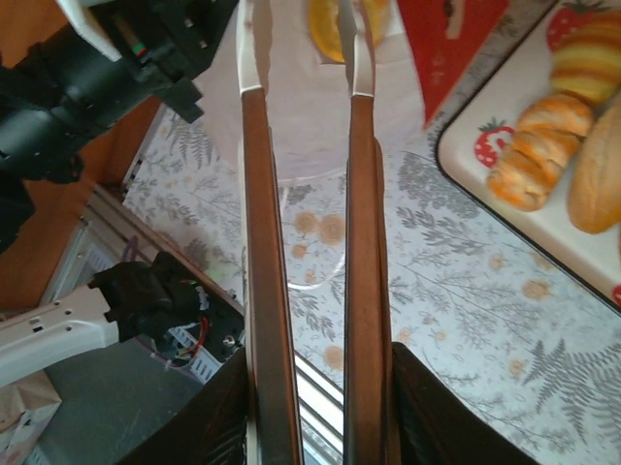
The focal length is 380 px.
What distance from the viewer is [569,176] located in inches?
14.58

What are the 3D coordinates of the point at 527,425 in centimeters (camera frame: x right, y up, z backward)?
(21.3, -18.8, -37.0)

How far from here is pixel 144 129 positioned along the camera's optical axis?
70.8cm

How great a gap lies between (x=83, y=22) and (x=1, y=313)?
27.92 inches

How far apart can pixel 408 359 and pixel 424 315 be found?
366 mm

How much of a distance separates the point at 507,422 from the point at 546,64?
371 mm

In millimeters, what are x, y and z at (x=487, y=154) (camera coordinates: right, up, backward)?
(190, 88, -406)

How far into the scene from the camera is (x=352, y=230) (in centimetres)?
9.0

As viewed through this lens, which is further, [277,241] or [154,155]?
[154,155]

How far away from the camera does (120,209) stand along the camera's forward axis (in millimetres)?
662

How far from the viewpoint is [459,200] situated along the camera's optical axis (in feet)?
1.374

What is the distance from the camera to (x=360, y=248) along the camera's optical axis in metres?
0.088

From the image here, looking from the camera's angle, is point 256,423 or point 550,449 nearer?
point 256,423

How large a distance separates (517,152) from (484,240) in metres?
0.097

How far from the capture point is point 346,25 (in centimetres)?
12.1

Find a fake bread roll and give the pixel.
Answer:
(323, 17)

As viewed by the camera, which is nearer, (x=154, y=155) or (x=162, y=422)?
(x=162, y=422)

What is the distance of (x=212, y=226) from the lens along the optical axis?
1.873 feet
